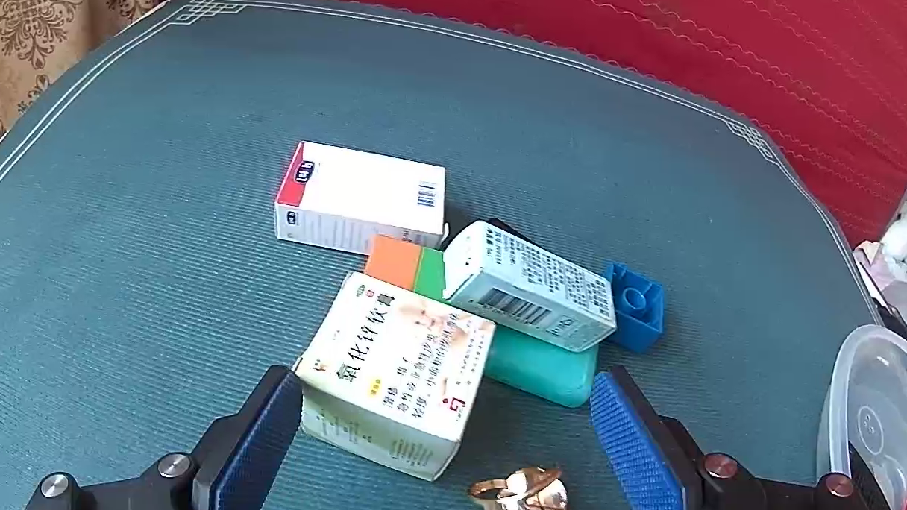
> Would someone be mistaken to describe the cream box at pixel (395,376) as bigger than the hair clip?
no
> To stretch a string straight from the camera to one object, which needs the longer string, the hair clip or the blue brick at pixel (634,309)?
the blue brick
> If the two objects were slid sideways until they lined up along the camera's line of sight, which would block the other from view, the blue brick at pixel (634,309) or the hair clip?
the hair clip
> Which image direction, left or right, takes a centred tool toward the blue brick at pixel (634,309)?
right
